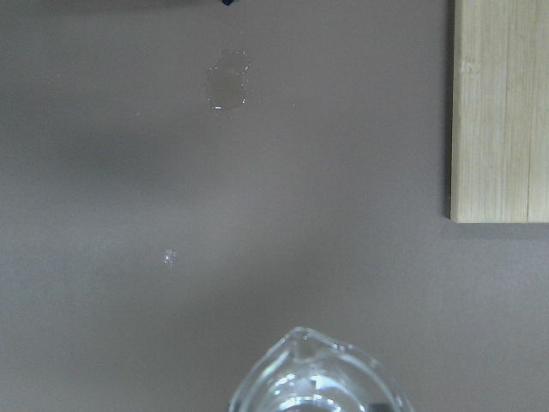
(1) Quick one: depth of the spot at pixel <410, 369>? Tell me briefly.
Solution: Close to 41.3 centimetres.
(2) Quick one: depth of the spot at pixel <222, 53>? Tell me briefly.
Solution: It's about 40.1 centimetres away.
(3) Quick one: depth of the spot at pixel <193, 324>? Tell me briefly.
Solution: Looks like 43.6 centimetres.
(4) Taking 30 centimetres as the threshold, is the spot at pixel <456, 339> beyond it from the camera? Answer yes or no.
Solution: Yes
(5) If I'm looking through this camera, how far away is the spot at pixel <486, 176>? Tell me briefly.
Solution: Around 36.8 centimetres.
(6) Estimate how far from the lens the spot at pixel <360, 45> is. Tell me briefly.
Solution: Maybe 38.4 centimetres.
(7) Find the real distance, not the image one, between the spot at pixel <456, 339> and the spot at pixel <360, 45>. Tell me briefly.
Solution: approx 31.0 centimetres
